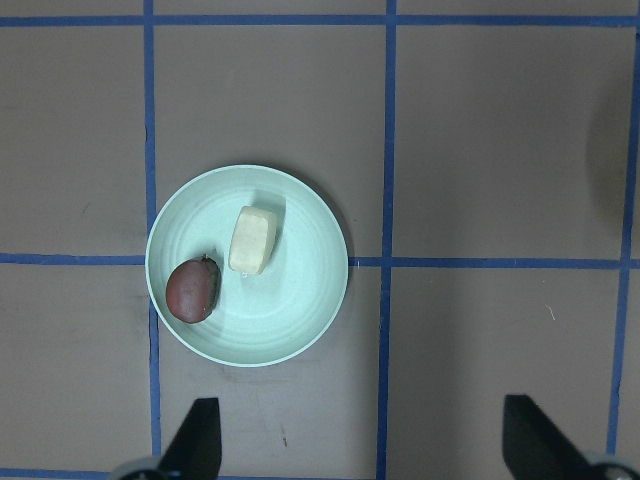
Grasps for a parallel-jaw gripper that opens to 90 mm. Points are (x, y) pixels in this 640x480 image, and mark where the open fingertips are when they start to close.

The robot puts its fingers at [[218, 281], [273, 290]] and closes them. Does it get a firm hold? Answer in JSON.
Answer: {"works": false, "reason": "misses"}

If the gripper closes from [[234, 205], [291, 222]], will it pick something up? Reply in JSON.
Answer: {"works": true}

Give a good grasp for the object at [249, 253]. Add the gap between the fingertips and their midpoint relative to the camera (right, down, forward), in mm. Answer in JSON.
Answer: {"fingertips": [[227, 232], [285, 245]], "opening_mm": 60, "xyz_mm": [-68, 0, 461]}

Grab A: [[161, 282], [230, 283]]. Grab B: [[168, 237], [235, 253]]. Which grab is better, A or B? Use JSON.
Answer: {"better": "A", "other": "slips"}

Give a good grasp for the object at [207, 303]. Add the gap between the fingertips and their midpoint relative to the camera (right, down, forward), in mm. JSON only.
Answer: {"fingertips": [[188, 244], [209, 329]], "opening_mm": 89, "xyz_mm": [-127, 49, 469]}

